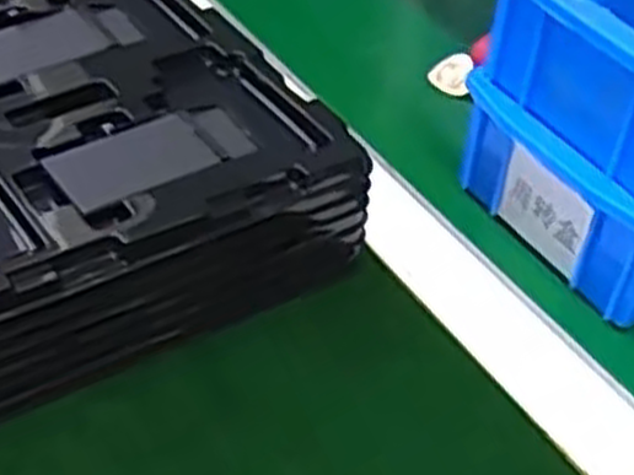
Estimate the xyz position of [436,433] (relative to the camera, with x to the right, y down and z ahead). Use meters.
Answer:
(0.047, 0.078, 0.383)

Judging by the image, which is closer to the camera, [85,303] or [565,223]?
[85,303]

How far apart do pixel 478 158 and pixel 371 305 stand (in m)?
0.109

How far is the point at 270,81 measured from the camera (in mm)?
452

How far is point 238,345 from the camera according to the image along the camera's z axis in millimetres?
405

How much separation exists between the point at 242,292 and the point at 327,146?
7.0cm

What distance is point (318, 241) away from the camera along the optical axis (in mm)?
421

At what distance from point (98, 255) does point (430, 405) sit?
5.63 inches

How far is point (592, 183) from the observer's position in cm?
42.8

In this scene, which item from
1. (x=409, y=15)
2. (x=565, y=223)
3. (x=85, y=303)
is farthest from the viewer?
(x=409, y=15)

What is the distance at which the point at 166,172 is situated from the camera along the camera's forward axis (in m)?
0.396

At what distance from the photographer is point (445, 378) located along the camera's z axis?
15.91 inches

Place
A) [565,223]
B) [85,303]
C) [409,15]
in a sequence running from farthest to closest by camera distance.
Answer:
[409,15], [565,223], [85,303]

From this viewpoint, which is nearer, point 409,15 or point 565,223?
point 565,223

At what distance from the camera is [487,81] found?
46.2cm

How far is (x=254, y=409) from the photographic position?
1.261 feet

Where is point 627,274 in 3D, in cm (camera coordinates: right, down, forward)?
(13.1, 1.6, 42.0)

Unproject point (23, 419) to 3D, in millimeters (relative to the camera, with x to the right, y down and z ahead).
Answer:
(-112, 70, 372)

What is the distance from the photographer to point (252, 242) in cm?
39.6

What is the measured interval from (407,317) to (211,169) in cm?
10.4

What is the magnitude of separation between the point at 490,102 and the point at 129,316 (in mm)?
199

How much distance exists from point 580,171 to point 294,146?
0.408 feet
